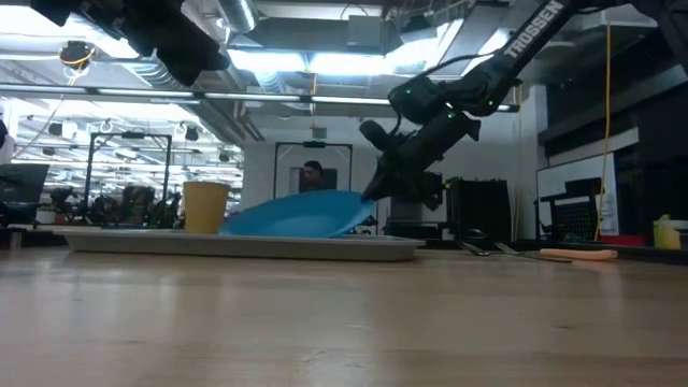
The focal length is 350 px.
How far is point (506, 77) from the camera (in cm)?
51.7
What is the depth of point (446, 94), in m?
0.543
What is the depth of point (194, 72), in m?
0.461
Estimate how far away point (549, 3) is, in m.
0.495
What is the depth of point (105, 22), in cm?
36.6
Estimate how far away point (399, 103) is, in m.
0.612
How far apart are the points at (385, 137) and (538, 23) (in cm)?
26.7
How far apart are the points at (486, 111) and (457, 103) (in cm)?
6.0
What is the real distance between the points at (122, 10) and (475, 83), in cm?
44.3
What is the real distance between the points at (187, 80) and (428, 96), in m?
0.362
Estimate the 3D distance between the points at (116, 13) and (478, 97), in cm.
46.4
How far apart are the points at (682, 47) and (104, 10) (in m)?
0.628
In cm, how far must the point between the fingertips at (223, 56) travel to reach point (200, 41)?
2.6
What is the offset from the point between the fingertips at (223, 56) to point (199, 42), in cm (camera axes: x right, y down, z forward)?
-1.7, -0.6, -1.9
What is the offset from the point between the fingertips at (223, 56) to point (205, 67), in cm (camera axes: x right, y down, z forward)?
-2.5, 0.5, 1.8
